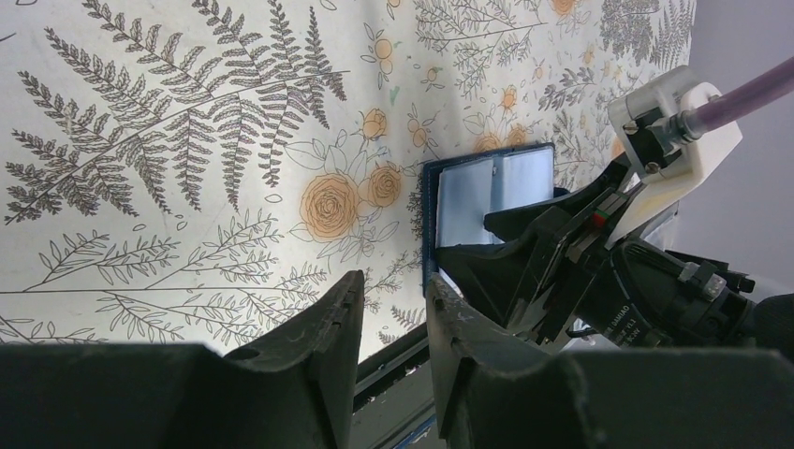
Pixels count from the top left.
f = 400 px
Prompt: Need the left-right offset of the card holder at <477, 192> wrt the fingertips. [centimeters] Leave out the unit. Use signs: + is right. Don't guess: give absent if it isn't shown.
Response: +6.1

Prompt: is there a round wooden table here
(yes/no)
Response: no

